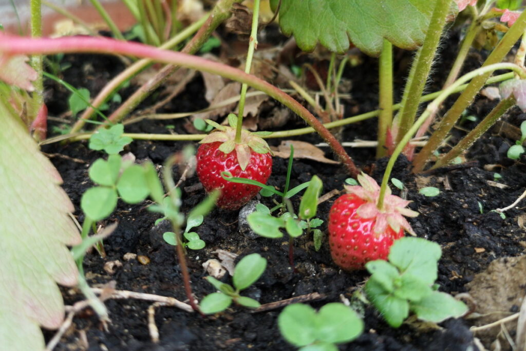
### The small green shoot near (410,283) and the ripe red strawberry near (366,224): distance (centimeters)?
3.0 cm

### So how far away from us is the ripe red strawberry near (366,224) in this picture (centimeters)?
23.6 cm

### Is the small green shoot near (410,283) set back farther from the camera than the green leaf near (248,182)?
no

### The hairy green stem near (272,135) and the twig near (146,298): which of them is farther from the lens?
the hairy green stem

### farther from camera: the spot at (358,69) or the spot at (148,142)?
the spot at (358,69)

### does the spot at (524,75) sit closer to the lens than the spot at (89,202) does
no

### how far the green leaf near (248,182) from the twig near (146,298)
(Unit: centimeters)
5.0 cm

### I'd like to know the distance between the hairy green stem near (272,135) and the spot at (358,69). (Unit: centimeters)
9.9 cm

